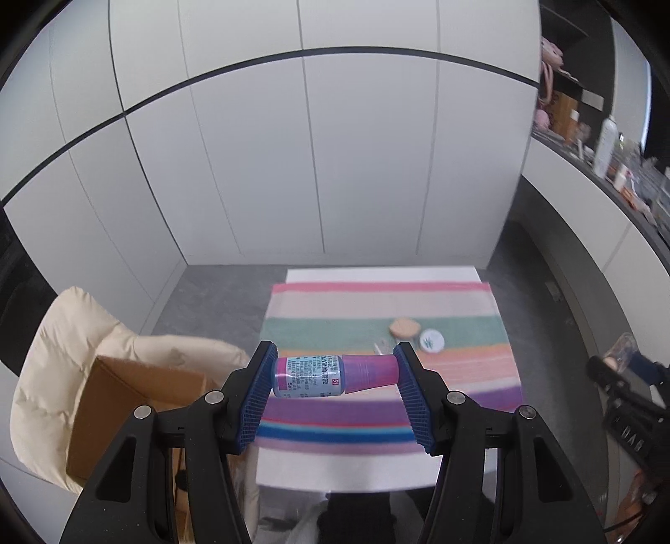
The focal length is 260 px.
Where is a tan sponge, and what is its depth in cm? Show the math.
Location: (402, 327)
Edges: (392, 322), (417, 335)
Apparent span = sqrt((417 - 392)^2 + (335 - 322)^2) = 28 px
Real span: about 6.0 cm
Distance = focal length * real span / apparent span = 260 * 6.0 / 28 = 55.7 cm
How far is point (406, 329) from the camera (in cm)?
52.1
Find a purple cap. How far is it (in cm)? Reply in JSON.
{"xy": [370, 372], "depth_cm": 10.5}
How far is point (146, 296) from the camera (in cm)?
107.3
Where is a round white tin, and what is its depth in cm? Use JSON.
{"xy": [430, 340], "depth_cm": 51.3}
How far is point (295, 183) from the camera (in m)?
1.009
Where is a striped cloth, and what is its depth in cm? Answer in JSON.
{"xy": [377, 300], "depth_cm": 61.1}
